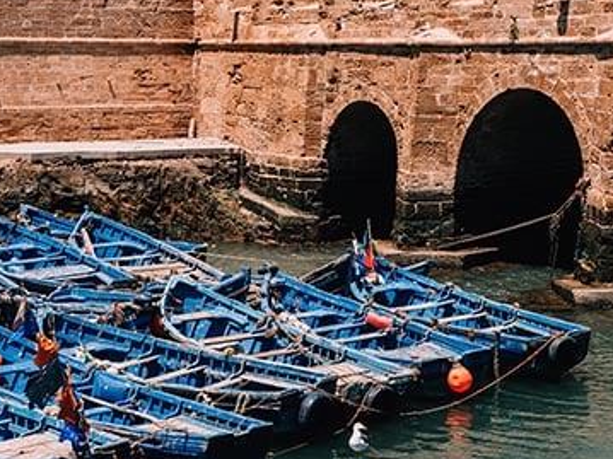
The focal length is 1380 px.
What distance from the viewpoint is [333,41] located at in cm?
2556

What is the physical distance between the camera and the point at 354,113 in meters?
26.2

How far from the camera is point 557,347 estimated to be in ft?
53.4

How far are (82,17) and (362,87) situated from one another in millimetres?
6928

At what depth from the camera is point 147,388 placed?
14.1 metres

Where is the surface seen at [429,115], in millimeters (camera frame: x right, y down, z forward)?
(2096, -1948, 23474)

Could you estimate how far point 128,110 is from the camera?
97.1 feet

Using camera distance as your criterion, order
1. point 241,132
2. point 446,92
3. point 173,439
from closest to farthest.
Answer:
point 173,439 < point 446,92 < point 241,132

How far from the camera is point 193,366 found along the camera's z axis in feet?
49.9

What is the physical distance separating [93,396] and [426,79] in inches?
434

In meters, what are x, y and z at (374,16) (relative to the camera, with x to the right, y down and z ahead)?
(1.23, -3.85, 24.79)

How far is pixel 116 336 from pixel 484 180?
33.1 feet

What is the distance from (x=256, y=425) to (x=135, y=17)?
1763cm

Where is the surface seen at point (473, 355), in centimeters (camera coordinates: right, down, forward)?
(195, 146, 1619)

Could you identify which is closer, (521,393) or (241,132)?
(521,393)

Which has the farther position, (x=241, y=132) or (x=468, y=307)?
(x=241, y=132)

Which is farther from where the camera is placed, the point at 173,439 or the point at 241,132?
the point at 241,132

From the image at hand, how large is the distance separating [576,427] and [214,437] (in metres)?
4.52

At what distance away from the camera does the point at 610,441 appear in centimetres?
1467

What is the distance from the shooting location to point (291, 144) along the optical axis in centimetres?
2649

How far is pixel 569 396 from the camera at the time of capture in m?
16.2

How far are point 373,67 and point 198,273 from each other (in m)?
6.61

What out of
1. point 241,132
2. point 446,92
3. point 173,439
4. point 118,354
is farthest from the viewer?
point 241,132
